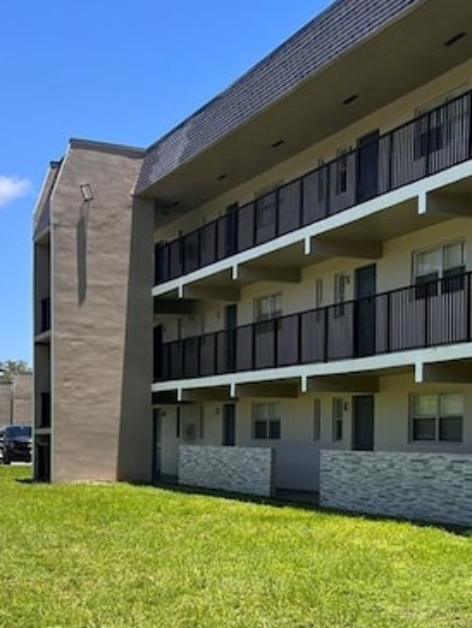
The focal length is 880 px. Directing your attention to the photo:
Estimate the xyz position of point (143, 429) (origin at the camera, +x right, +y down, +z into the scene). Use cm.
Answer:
(-295, 373, 2834)

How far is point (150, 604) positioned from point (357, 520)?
773cm

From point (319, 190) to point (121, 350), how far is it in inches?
364

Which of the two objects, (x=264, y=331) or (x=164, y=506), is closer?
(x=164, y=506)

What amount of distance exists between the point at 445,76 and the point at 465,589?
1288cm

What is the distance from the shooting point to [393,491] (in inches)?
644

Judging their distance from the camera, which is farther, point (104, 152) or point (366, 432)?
point (104, 152)

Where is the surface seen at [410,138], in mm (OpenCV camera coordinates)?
(3606, -3538, 18710)

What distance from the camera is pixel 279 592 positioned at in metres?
8.59

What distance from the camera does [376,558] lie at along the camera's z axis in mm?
10599

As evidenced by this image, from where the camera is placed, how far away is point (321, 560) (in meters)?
10.6

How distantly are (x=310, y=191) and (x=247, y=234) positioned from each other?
2.82 m

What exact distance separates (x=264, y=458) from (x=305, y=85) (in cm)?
863

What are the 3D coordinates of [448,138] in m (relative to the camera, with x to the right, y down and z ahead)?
(4.14, -3.35, 17.66)

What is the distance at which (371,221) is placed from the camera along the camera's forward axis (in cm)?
1874

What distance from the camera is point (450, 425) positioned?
1811 centimetres

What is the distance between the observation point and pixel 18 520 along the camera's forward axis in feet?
52.6

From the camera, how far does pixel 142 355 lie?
28.8m

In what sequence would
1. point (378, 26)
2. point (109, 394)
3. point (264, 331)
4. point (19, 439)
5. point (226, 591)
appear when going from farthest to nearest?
point (19, 439) → point (109, 394) → point (264, 331) → point (378, 26) → point (226, 591)

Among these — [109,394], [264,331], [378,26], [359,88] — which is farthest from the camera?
[109,394]

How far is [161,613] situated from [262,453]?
13956 mm

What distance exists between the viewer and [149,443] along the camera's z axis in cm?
2829

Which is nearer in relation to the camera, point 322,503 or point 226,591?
point 226,591
